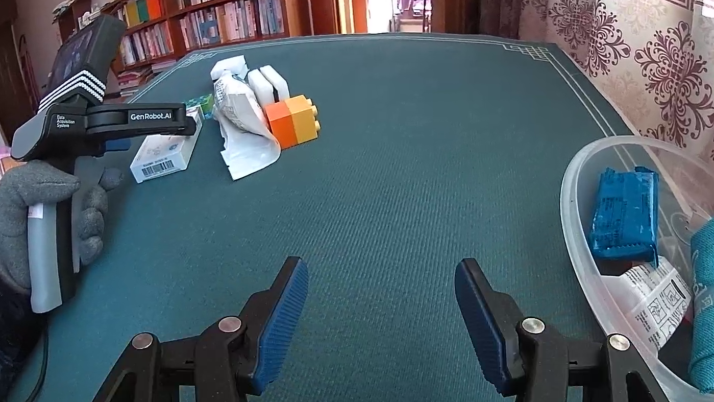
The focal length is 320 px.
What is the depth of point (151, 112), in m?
0.19
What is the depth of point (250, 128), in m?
0.25
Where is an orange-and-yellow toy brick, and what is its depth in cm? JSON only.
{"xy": [292, 119], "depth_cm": 25.7}
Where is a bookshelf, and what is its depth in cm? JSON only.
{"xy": [162, 13], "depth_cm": 138.3}
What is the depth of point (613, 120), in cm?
28.2
